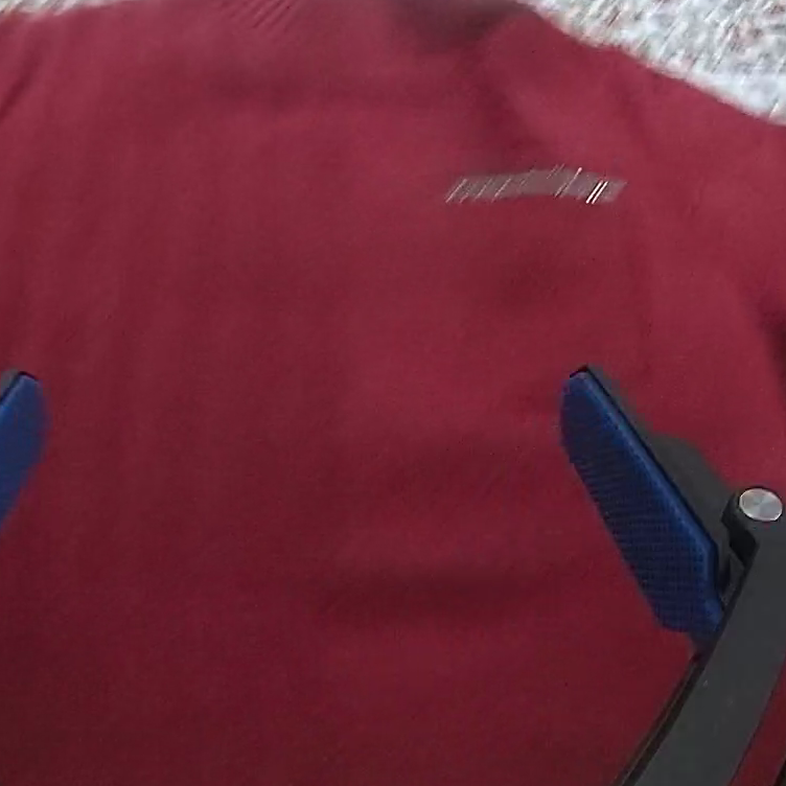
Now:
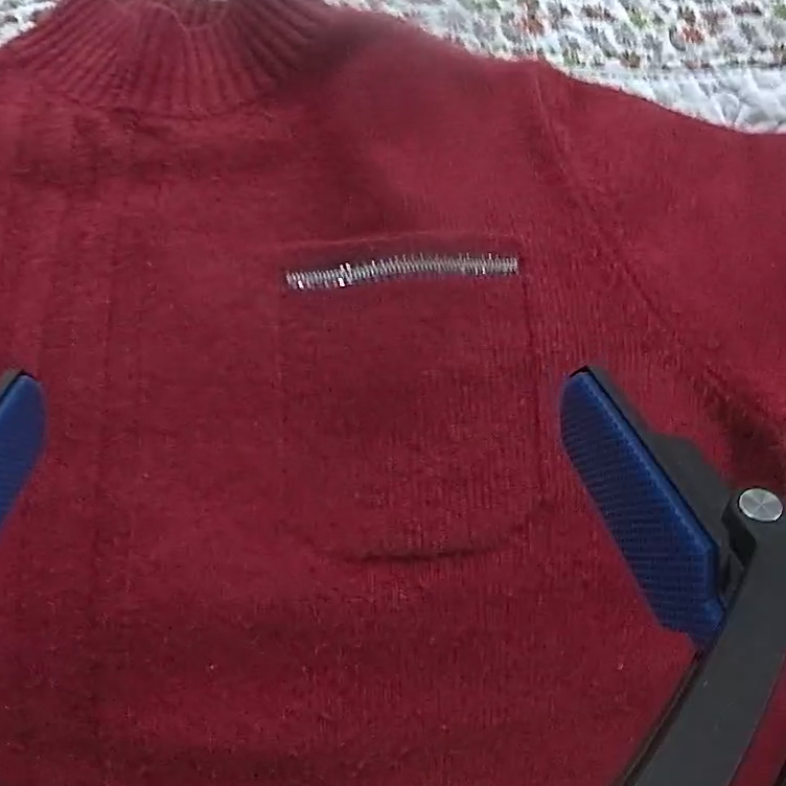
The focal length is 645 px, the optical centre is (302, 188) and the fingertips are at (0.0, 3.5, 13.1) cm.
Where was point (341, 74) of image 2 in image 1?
[482, 41]
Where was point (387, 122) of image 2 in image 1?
[518, 82]
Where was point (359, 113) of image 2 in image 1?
[497, 72]
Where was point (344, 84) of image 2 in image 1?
[484, 49]
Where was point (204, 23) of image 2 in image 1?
out of view
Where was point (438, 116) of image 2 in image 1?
[557, 81]
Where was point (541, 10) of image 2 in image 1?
[621, 14]
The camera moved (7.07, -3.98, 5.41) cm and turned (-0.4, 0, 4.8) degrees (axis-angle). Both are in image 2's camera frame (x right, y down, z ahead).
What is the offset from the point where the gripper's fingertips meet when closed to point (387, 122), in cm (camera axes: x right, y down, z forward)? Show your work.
Same point in image 1: (518, 82)
Lens distortion: too large to triangulate
Depth ≈ 24.8 cm
Right of the camera = (x - centre x) * depth / focal length = (387 - 302) * 24.8 / 645 = 3.3 cm
Down from the camera = (y - centre y) * depth / focal length = (122 - 188) * 24.8 / 645 = -2.5 cm
Offset = (right, down, depth) - fingertips = (3.3, -2.5, 24.8) - (0.0, 3.5, 13.1) = (3.3, -6.0, 11.7) cm
Would the fingertips close on that exact spot? no
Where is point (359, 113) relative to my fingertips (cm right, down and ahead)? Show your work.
Same point in image 1: (497, 72)
Lens distortion: too large to triangulate
Depth ≈ 24.9 cm
Right of the camera = (x - centre x) * depth / focal length = (359 - 302) * 24.9 / 645 = 2.2 cm
Down from the camera = (y - centre y) * depth / focal length = (113 - 188) * 24.9 / 645 = -2.9 cm
Offset = (right, down, depth) - fingertips = (2.2, -2.9, 24.9) - (0.0, 3.5, 13.1) = (2.2, -6.4, 11.8) cm
Would the fingertips close on that exact spot? no
